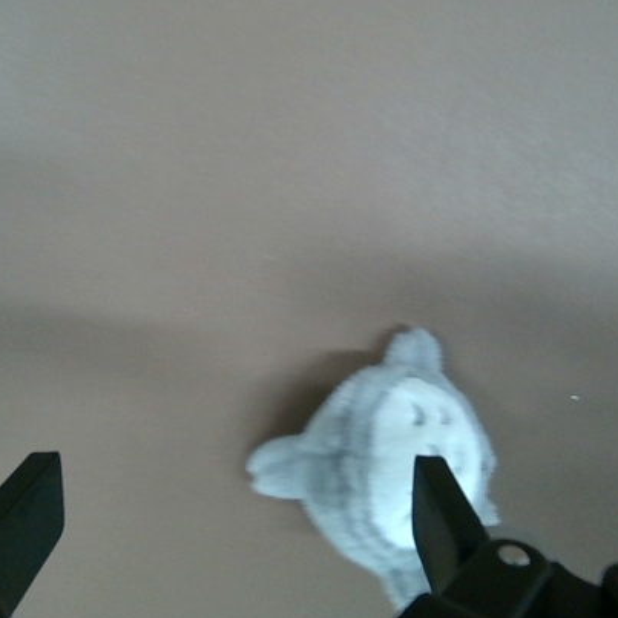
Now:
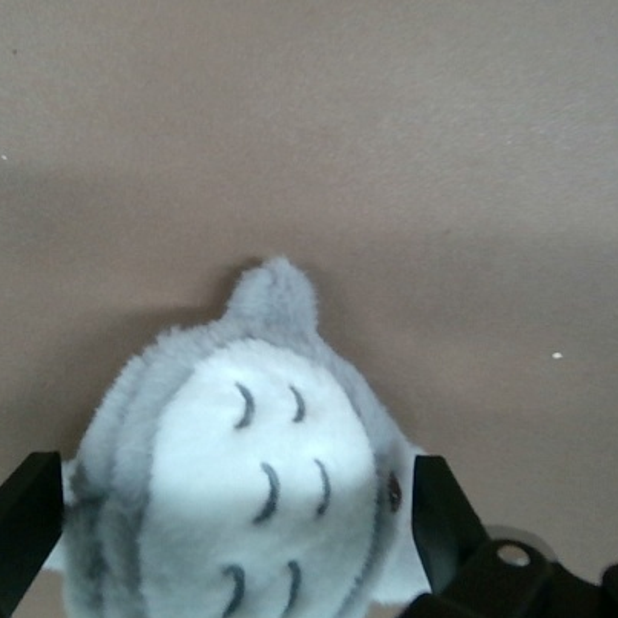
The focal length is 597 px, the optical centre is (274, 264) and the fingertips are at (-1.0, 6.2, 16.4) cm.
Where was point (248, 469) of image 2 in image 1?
[421, 445]
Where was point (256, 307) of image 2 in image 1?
[411, 357]
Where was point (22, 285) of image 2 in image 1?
[271, 330]
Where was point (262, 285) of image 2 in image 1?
[413, 345]
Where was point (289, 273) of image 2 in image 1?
[427, 338]
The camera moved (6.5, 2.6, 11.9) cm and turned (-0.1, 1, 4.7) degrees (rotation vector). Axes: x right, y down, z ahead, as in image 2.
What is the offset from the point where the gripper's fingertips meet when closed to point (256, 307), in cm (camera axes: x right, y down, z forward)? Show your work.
Same point in image 1: (411, 357)
Lens distortion: small
With the camera's turn undone = (411, 357) rotated by (0.1, -1, -4.7) degrees = (407, 345)
Parallax in x = 407 - 256 = 151 px
Pixels from centre = 407 - 274 = 133 px
Depth = (focal length × move right - pixels from centre × move ahead) / parallax = (597 × 6.5 - 133 × 11.9) / 151 = (3880.5 - 1582.7) / 151 = 2297.8 / 151 = 15.2 cm
Right of the camera = (x - centre x) × depth / focal length = (256 - 274) × 15.2 / 597 = -0.5 cm
Down from the camera = (y - centre y) × depth / focal length = (307 - 264) × 15.2 / 597 = 1.1 cm
Offset = (right, down, depth) - fingertips = (-0.5, 1.1, 15.2) - (-1.0, 6.2, 16.4) = (0.5, -5.1, -1.2) cm
Would the fingertips close on that exact spot? no
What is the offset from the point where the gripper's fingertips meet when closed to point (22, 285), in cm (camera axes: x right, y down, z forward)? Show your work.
Same point in image 1: (271, 330)
Lens distortion: small
With the camera's turn undone = (271, 330) rotated by (0.1, -1, -4.7) degrees = (266, 329)
Parallax in x = 266 - 22 = 244 px
Pixels from centre = 266 - 274 = -8 px
Depth = (focal length × move right - pixels from centre × move ahead) / parallax = (597 × 6.5 - (-8) × 11.9) / 244 = (3880.5 - (-95.2)) / 244 = 3975.7 / 244 = 16.3 cm
Right of the camera = (x - centre x) × depth / focal length = (22 - 274) × 16.3 / 597 = -6.9 cm
Down from the camera = (y - centre y) × depth / focal length = (285 - 264) × 16.3 / 597 = 0.6 cm
Offset = (right, down, depth) - fingertips = (-6.9, 0.6, 16.3) - (-1.0, 6.2, 16.4) = (-5.9, -5.6, -0.1) cm
Would the fingertips close on that exact spot? no
